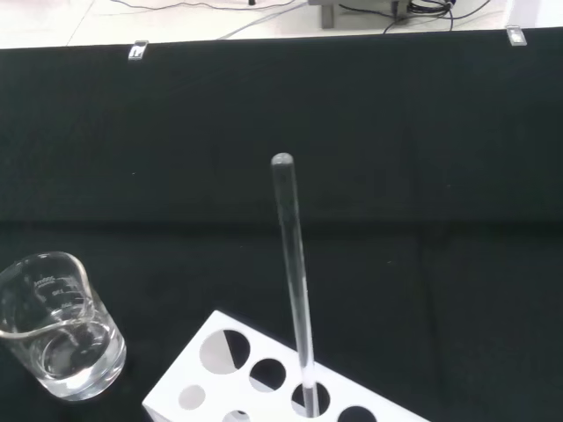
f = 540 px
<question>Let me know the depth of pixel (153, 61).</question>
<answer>72.2 centimeters</answer>
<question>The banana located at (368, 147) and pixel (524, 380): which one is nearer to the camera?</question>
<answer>Banana not found</answer>
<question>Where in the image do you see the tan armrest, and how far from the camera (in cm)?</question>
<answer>Not in this picture</answer>
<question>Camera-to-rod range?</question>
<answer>23.9 centimeters</answer>
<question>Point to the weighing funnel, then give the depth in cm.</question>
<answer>Weighing funnel not found</answer>
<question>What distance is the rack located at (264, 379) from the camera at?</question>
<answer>32.5 centimeters</answer>
